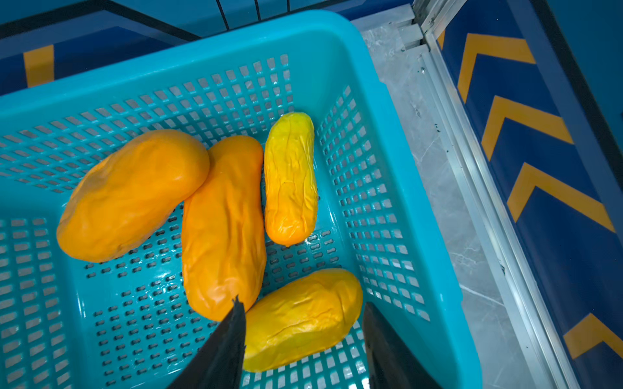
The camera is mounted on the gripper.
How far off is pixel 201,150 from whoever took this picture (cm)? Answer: Around 16.9 centimeters
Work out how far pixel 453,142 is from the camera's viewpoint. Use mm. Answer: Around 269 millimeters
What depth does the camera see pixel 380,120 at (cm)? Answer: Around 14.8 centimeters
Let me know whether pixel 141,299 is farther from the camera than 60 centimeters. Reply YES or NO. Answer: NO
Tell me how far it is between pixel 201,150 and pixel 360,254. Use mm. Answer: Around 166 millimeters
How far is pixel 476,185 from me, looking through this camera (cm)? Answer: Around 28.4 centimeters
